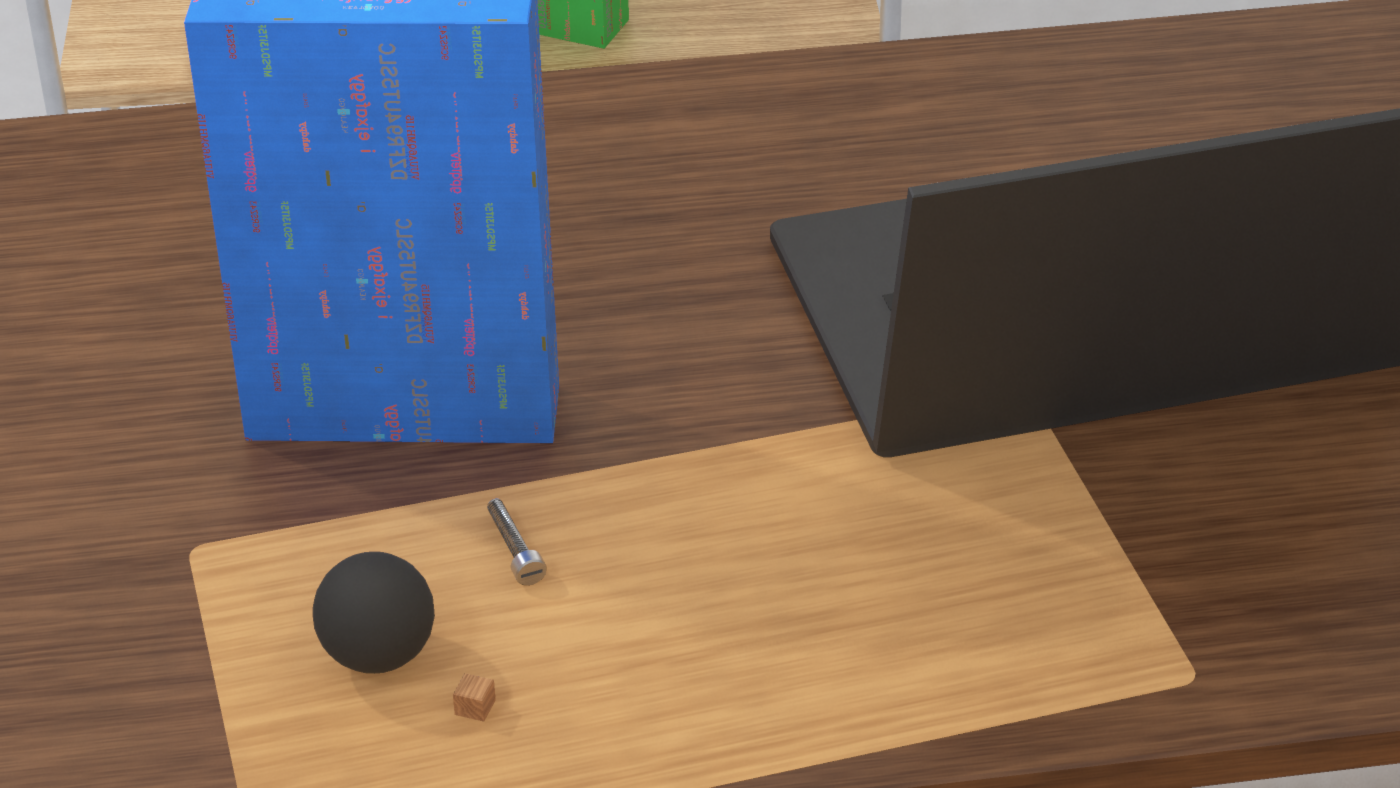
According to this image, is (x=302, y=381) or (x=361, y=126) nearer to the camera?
(x=361, y=126)

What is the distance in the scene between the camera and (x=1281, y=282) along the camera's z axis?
1.684 m

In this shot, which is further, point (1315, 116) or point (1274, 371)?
point (1315, 116)

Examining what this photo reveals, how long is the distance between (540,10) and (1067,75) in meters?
0.850

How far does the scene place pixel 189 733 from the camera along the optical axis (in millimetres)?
1548

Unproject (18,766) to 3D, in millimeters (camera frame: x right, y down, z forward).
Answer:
(-364, 199, 1530)

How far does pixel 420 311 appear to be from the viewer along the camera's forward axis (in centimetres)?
167.5

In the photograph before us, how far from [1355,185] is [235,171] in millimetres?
636

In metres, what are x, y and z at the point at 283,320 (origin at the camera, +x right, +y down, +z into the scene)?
(-0.245, -0.043, 1.683)

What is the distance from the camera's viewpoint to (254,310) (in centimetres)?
167.9

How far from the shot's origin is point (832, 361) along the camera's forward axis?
5.847ft

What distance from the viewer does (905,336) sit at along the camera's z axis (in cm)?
163.3

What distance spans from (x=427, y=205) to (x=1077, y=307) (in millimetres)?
378

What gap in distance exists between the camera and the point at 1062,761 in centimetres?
152.3

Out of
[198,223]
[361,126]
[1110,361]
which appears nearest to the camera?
[361,126]

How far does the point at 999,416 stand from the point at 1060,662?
0.628 ft

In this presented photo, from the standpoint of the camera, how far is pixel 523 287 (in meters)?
1.662

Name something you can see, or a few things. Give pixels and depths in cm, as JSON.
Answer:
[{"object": "ball", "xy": [373, 612], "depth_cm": 153.8}, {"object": "block", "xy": [474, 697], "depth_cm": 154.2}]
